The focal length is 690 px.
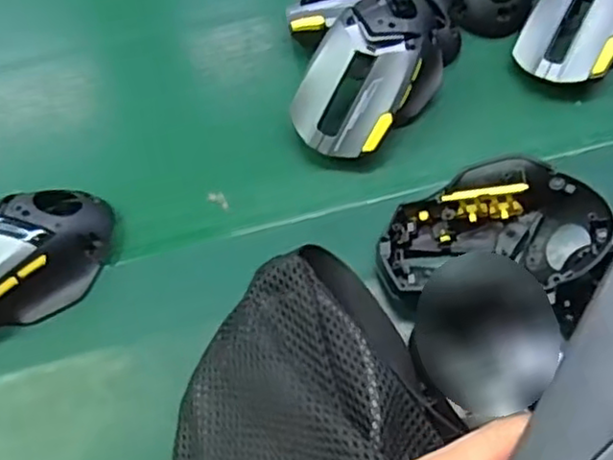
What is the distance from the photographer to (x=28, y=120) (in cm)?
47.2

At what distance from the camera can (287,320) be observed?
13.07 inches

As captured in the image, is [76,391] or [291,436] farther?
[76,391]

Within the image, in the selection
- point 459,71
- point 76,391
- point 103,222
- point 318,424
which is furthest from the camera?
point 459,71

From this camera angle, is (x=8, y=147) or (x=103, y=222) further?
(x=8, y=147)

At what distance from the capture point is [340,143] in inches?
16.39

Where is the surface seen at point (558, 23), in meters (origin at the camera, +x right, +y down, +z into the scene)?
(0.162, -0.133, 0.435)

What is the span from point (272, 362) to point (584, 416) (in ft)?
0.622

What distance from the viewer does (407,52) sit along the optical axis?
40.9cm

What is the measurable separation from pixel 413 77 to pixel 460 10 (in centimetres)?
10.1

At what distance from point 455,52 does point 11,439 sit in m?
0.356

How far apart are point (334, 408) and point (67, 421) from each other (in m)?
0.145

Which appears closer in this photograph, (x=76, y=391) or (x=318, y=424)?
(x=318, y=424)

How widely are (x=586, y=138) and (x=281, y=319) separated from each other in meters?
0.238

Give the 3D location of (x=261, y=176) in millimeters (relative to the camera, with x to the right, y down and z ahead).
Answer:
(-28, -34, 431)

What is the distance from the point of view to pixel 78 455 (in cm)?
35.5

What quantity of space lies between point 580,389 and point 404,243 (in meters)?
0.222

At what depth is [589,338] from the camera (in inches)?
6.54

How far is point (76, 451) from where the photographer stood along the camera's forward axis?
35.6cm

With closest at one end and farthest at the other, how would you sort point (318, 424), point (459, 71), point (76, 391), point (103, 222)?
point (318, 424) → point (76, 391) → point (103, 222) → point (459, 71)

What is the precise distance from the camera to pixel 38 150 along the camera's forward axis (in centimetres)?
46.1

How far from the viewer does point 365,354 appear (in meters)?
0.327

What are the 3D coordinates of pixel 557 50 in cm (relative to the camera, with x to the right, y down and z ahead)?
(16.1, -11.5, 43.2)
